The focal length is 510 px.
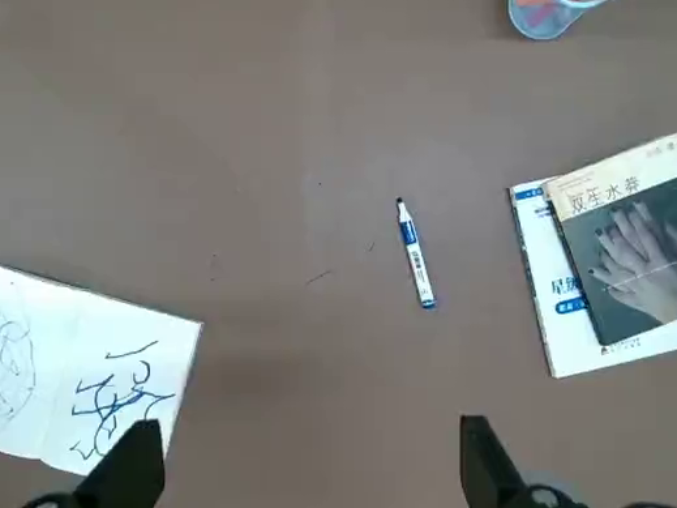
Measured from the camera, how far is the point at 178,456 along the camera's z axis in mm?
619

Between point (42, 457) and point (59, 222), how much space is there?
28.2cm

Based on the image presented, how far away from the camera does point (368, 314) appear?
0.616 metres

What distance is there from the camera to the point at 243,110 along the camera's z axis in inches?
23.97

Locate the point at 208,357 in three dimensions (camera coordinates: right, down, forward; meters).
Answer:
(-0.158, 0.125, 0.615)

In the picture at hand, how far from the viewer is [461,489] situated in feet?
2.033

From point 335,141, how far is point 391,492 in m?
0.433

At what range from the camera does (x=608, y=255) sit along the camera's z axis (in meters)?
0.589

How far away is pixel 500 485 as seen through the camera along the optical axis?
10.4cm

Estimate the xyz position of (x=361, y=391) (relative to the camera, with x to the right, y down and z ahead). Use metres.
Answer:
(0.029, 0.166, 0.617)

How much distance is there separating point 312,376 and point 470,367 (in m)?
0.192

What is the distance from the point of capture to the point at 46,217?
24.05 inches

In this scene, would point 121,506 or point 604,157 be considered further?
point 604,157

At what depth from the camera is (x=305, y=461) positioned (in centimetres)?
61.9

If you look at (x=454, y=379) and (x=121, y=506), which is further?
(x=454, y=379)

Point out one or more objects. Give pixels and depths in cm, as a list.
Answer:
- notebook [61,365]: 60.4 cm

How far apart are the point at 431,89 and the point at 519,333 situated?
1.040ft
